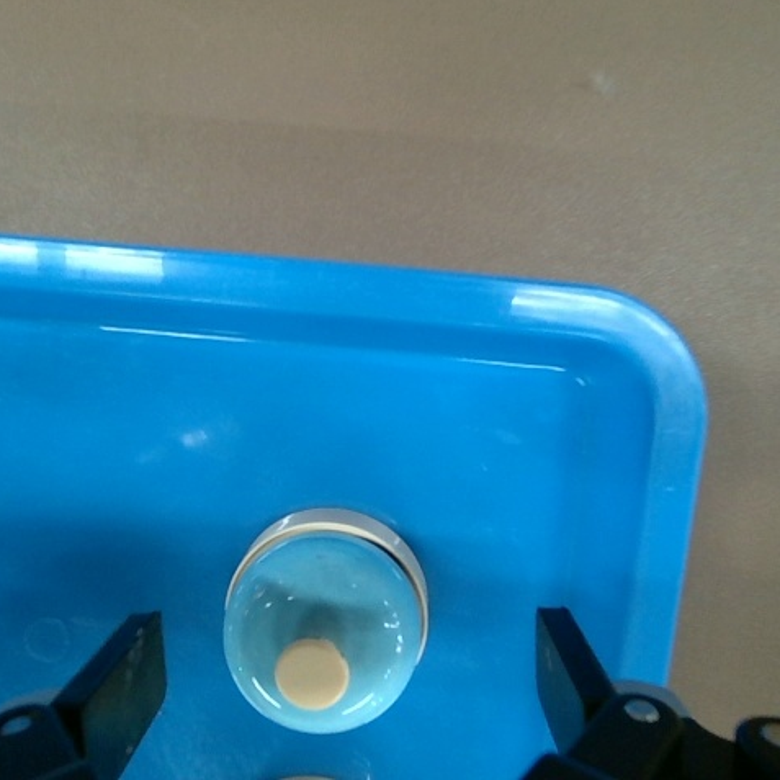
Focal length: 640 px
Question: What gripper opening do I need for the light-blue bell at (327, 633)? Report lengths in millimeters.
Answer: Roughly 59 mm

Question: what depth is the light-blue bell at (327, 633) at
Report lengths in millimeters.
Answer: Roughly 172 mm

